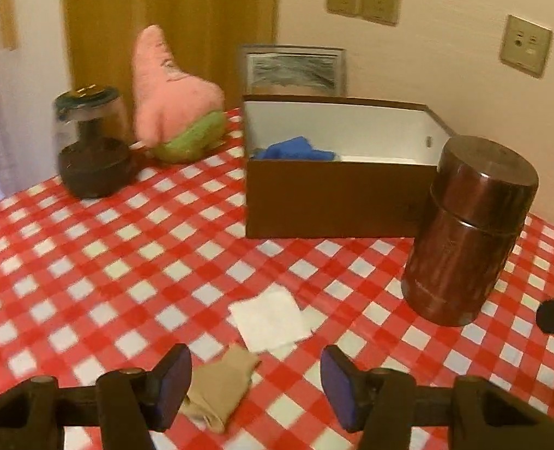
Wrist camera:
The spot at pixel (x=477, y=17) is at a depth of 59.1 centimeters.
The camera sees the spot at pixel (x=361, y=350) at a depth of 41.0 centimeters.
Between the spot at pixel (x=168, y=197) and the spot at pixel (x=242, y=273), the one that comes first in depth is the spot at pixel (x=242, y=273).
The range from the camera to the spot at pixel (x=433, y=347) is 41.3 centimeters.
